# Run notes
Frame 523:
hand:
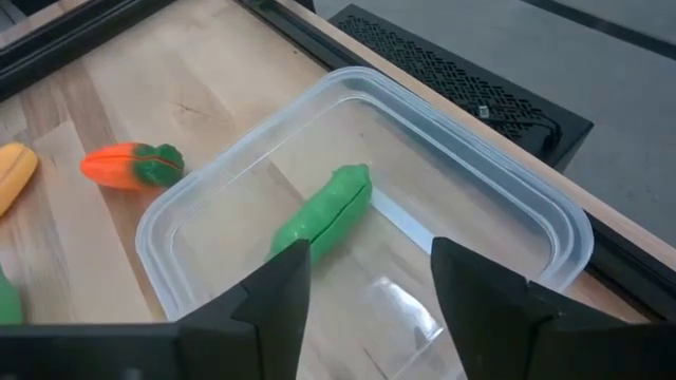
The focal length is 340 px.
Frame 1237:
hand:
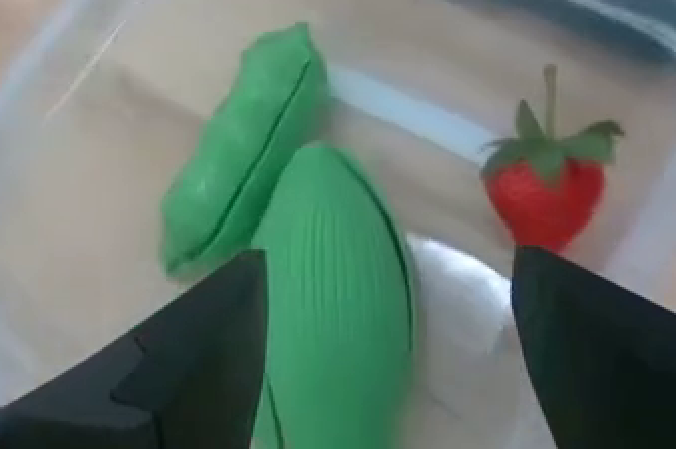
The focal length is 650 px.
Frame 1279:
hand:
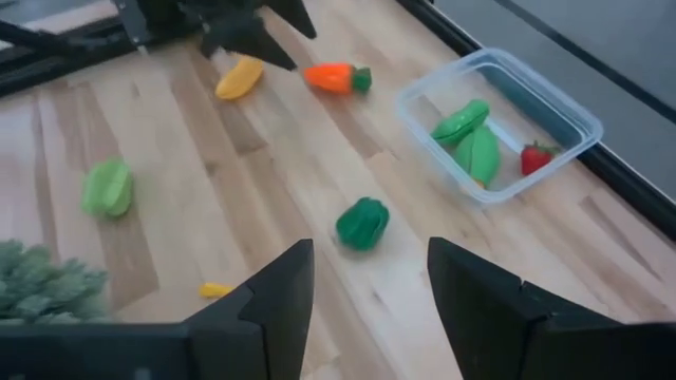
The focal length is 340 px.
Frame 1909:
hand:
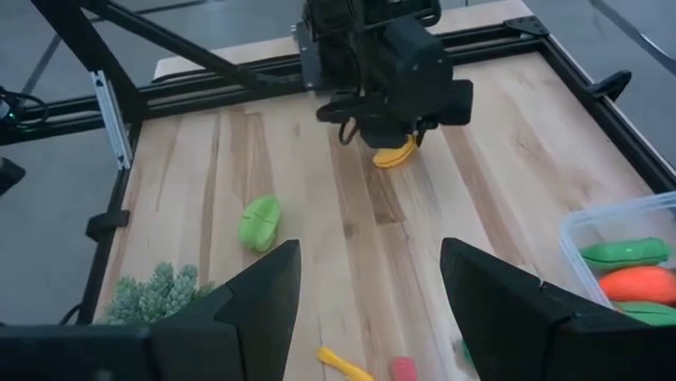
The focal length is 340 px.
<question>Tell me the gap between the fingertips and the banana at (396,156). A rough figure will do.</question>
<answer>16 inches.</answer>
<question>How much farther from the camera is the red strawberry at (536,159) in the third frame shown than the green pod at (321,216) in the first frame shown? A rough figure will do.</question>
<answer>7 inches.</answer>
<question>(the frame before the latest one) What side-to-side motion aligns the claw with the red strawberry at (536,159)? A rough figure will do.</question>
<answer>8 inches to the right.</answer>
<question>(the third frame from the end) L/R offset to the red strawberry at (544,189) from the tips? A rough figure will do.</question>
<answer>2 inches to the right.</answer>
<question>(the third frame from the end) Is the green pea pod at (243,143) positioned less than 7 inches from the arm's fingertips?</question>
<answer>Yes.</answer>
